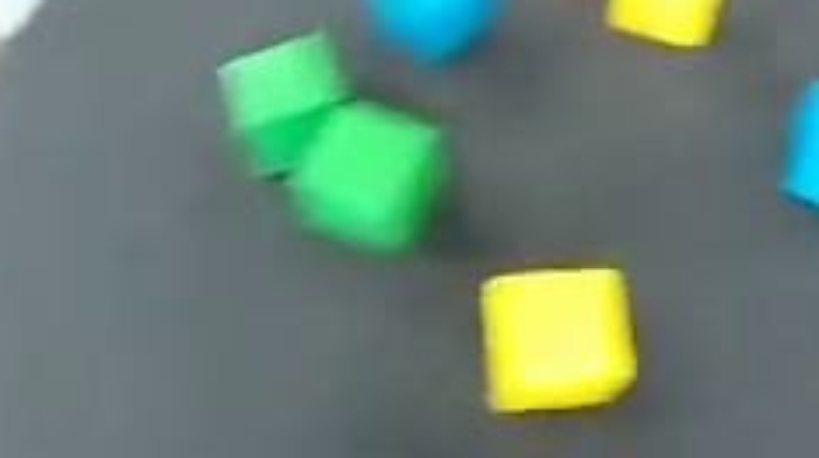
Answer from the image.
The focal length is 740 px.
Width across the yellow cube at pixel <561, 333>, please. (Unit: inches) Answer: Probably around 1.5in.
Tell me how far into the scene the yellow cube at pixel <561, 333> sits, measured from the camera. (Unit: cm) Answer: 18.8cm or so.
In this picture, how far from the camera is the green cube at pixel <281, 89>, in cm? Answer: Somewhere near 22.2cm.
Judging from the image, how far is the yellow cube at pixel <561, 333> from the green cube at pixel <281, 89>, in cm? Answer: They're about 11.5cm apart.
